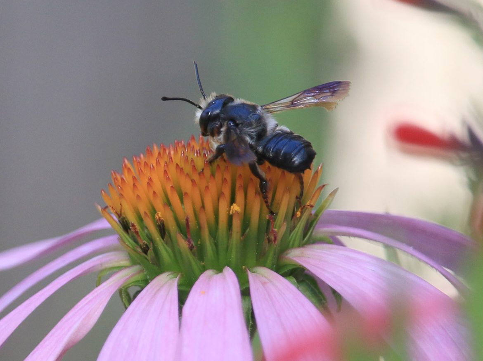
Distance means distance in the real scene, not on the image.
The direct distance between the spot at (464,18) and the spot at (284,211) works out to four centimetres.
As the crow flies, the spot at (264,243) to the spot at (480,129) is four centimetres.
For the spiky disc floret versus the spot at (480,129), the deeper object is the spiky disc floret.
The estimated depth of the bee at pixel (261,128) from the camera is ten centimetres.
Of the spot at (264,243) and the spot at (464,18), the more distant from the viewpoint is the spot at (264,243).
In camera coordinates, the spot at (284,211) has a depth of nine centimetres.
